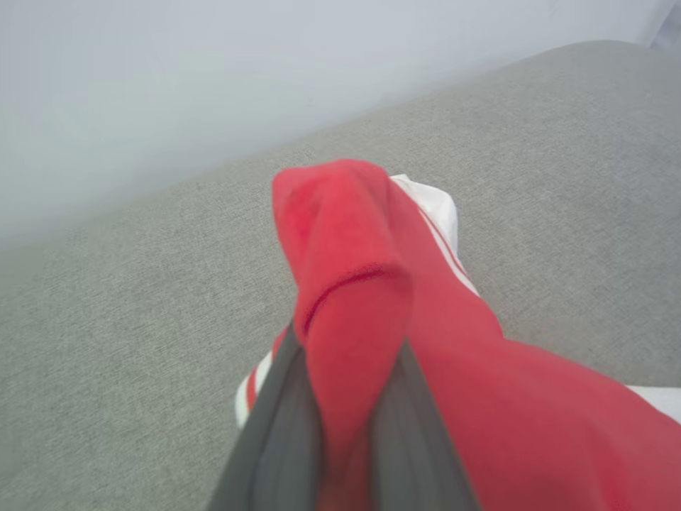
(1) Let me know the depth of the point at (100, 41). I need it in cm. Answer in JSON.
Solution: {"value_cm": 32.4}
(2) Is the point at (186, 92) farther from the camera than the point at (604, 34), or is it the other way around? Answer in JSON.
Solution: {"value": "point at (604, 34)"}
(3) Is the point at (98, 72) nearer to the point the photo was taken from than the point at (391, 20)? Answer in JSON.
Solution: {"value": true}
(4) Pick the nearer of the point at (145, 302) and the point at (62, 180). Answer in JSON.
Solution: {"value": "point at (145, 302)"}
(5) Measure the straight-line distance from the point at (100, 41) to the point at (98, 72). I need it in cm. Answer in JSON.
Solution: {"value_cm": 3.0}
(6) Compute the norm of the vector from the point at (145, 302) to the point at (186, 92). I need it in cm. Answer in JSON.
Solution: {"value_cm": 27.6}
